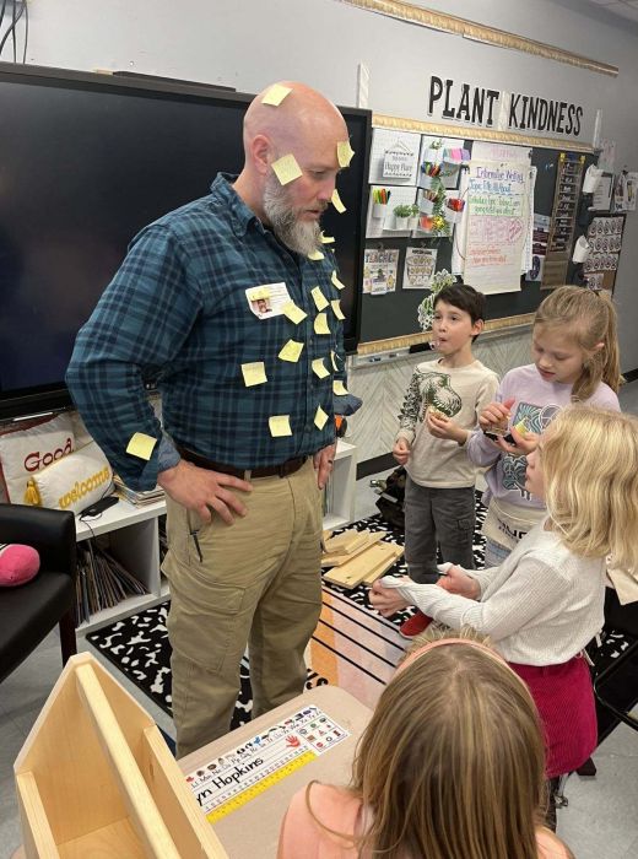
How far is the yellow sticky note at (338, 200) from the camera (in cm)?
160.3
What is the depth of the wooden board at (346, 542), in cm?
322.0
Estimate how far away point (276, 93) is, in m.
1.37
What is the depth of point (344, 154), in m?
1.44
